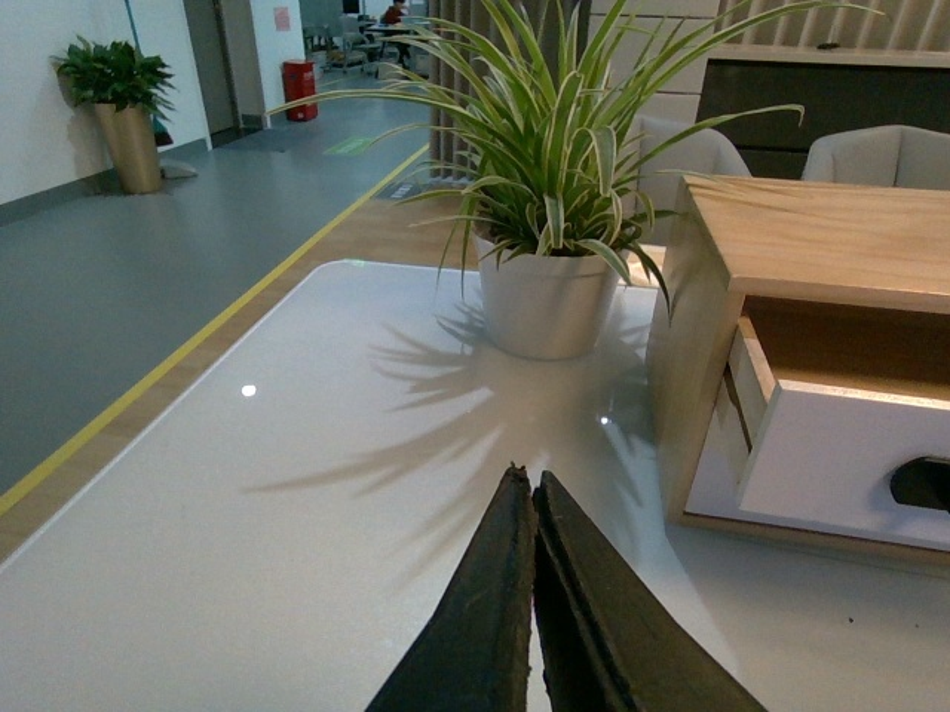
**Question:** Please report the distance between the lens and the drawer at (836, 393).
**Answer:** I'd estimate 27.0 centimetres.

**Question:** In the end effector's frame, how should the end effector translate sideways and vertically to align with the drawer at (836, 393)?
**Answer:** The gripper should go 15.8 centimetres to the right and 7.7 centimetres down.

